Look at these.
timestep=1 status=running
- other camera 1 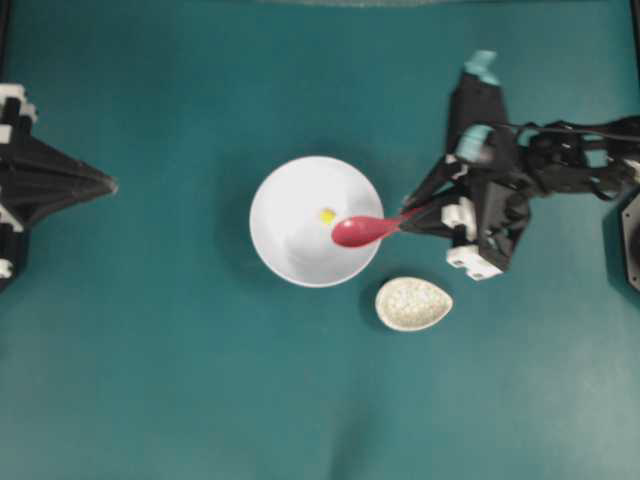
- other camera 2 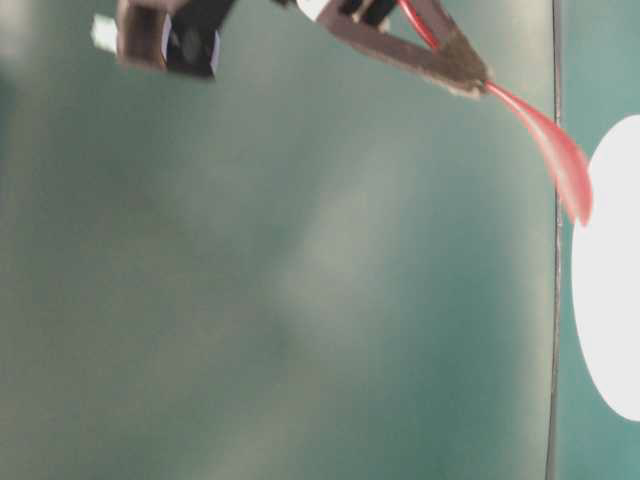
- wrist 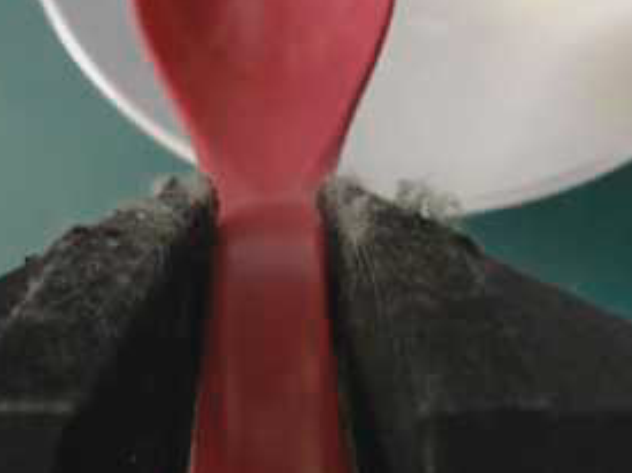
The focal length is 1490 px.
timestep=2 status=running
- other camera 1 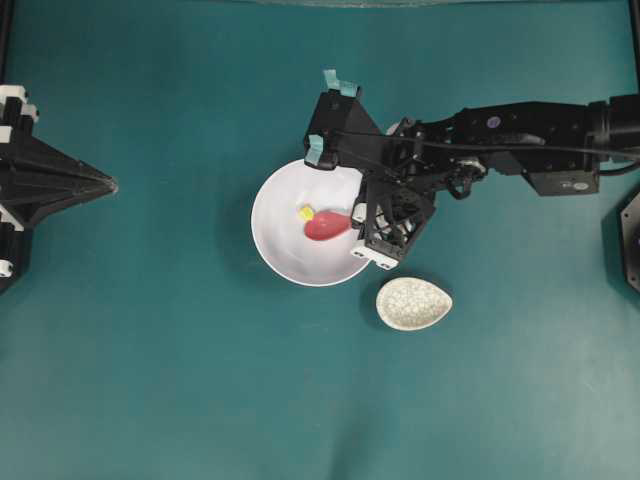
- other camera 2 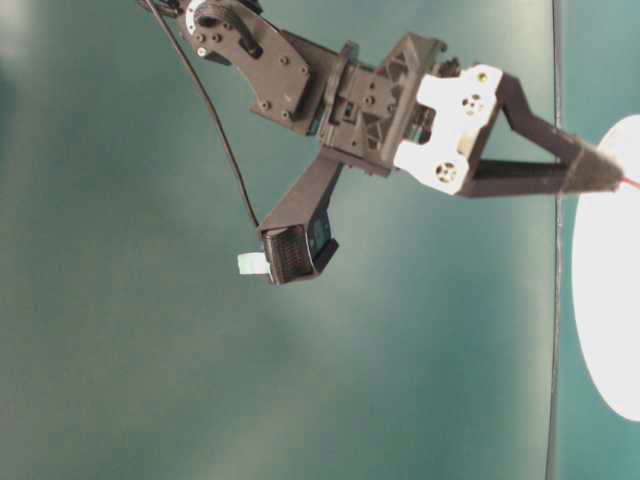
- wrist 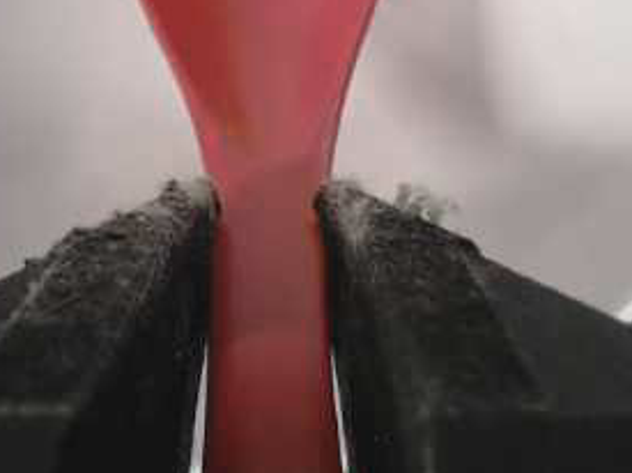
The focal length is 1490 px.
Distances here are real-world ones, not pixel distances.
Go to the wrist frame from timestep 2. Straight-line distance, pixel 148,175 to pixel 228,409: 7.6 cm.
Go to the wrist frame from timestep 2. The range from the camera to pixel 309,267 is 16.0 cm.
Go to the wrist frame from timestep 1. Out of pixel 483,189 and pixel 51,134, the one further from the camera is pixel 51,134.
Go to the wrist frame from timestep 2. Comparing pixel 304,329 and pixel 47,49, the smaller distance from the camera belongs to pixel 304,329.
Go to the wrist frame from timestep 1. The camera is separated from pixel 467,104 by 29.2 cm.
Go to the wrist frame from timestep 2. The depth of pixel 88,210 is 21.4 cm.
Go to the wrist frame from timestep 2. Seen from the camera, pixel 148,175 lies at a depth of 21.8 cm.
